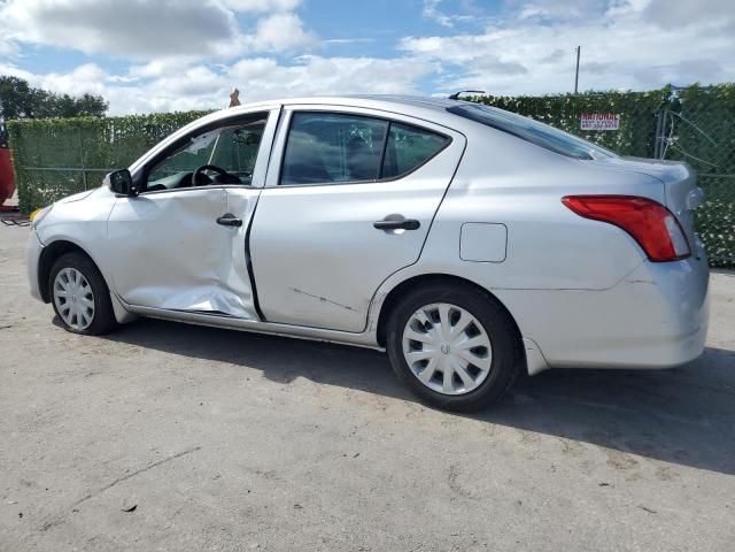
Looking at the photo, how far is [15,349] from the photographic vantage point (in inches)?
178

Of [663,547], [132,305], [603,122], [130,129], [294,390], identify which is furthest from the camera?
[130,129]

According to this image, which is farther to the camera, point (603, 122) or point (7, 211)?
point (7, 211)

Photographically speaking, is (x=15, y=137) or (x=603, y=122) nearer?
(x=603, y=122)

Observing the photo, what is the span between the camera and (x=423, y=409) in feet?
11.3

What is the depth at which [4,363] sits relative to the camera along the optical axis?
166 inches

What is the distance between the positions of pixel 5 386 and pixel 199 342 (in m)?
1.31

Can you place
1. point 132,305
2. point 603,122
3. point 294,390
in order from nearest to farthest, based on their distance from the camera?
point 294,390, point 132,305, point 603,122

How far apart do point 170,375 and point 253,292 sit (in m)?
0.81

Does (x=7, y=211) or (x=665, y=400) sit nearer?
(x=665, y=400)

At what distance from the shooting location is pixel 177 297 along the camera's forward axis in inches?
166

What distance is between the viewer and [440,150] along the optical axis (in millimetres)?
3295

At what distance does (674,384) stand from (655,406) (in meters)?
0.40

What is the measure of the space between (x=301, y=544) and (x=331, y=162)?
2.17 metres

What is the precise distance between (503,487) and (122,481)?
5.62ft

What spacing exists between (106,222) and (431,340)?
261 centimetres

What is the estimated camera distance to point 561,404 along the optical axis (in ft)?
11.6

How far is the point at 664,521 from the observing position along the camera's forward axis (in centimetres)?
242

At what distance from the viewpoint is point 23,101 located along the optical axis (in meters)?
69.6

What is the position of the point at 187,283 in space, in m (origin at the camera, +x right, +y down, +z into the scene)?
(-1.24, 0.05, 4.16)

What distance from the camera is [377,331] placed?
3549mm

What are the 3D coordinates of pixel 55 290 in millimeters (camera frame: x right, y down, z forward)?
(-2457, 113, 4766)

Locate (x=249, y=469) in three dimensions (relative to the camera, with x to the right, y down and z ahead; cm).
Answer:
(-55, 90, 283)
